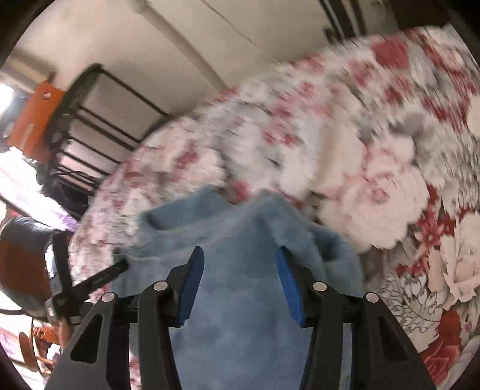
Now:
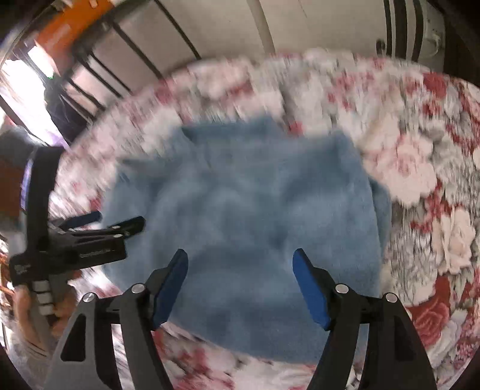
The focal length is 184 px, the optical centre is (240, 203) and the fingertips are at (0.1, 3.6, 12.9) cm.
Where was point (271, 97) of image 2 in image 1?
[210, 160]
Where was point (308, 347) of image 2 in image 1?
out of view
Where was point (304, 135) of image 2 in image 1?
[250, 196]
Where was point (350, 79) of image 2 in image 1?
[289, 102]
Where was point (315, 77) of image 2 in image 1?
[248, 117]
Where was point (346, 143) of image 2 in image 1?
[272, 205]
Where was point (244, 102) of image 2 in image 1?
[191, 170]
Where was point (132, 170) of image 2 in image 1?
[121, 256]
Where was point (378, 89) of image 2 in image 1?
[320, 101]
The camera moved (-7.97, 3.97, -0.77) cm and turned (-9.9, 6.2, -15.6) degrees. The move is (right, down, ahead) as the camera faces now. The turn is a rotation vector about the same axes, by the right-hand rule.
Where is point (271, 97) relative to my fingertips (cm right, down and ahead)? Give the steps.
In image 1: (210, 160)
Lens distortion: too large to triangulate
Depth ≈ 21.5 cm
Right of the camera ≈ 4.3 cm
Down from the camera ≈ -14.2 cm
Offset = (right, down, depth) - fingertips = (4.3, -14.2, 21.5) - (0.1, 3.6, 12.9) = (4.2, -17.8, 8.6) cm
Between the fingers? no
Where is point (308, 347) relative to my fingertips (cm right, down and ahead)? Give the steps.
In image 1: out of view, so can't triangulate
Depth ≈ 11.1 cm
Right of the camera ≈ 5.7 cm
Down from the camera ≈ 12.0 cm
Offset = (right, down, depth) - fingertips = (5.7, 12.0, 11.1) - (0.1, 3.6, 12.9) = (5.6, 8.4, -1.8) cm
Between the fingers? no
